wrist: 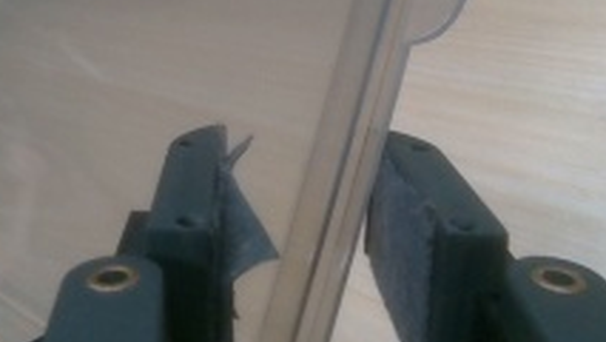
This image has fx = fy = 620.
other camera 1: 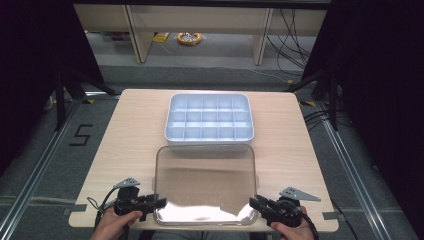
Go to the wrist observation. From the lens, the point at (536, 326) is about 6.6 cm away.
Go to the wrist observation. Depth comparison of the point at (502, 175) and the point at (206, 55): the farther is the point at (206, 55).
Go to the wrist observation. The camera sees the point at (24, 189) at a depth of 22.2 cm.
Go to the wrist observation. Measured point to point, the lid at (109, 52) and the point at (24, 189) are 6.5 cm apart.
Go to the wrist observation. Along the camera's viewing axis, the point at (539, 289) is 7.2 cm out.
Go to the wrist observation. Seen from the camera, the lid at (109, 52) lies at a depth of 24.6 cm.
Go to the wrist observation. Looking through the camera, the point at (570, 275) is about 7.5 cm away.
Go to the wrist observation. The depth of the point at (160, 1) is 25.1 cm.
